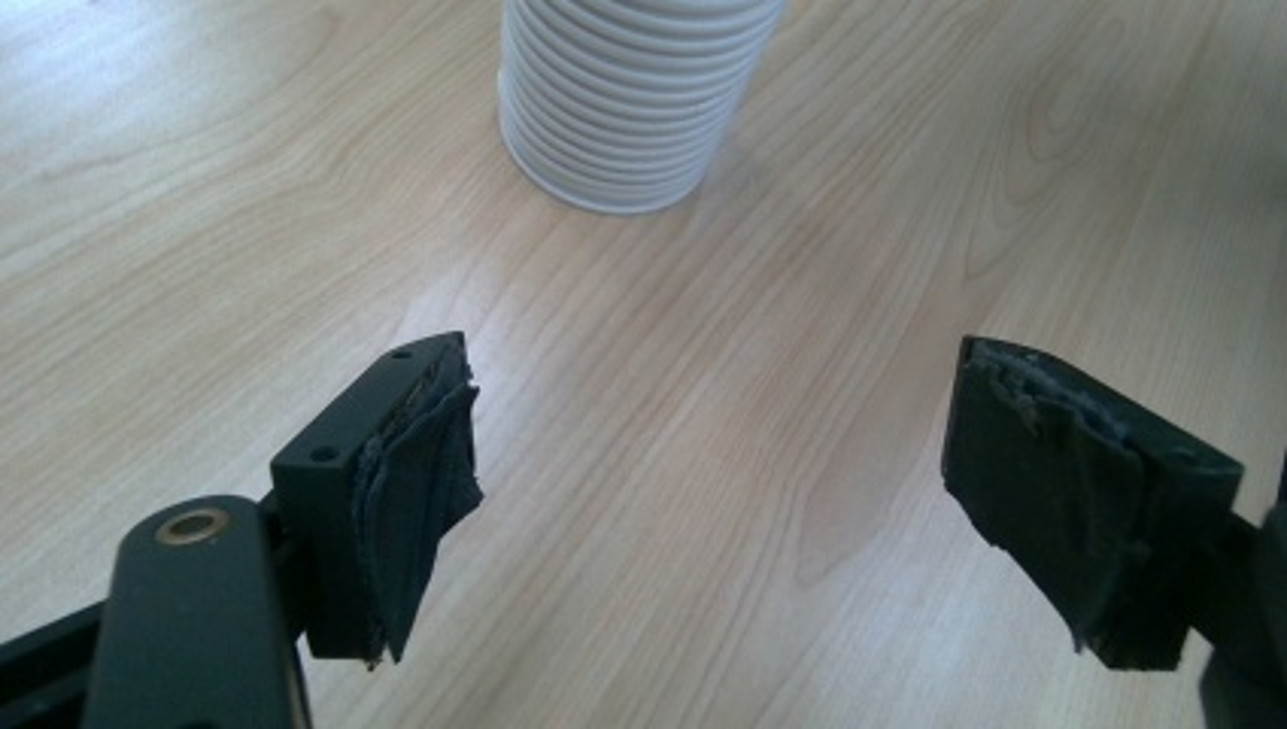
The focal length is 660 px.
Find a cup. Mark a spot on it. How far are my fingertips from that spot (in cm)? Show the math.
Where the fingertips would meet: pixel (699, 408), depth ≈ 11.4 cm
Cup: pixel (623, 77), depth ≈ 15.9 cm
Forward = object depth - fingertip depth = 15.9 - 11.4 = 4.5 cm
Right of the fingertips ≈ -1.4 cm
Down from the fingertips ≈ -7.7 cm
Straight-line distance = √(forward² + right² + down²) = √(4.5² + (-1.4)² + (-7.7)²) = 9.0 cm
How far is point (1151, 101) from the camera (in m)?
0.297
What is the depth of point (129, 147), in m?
0.182
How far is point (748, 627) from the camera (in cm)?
16.8
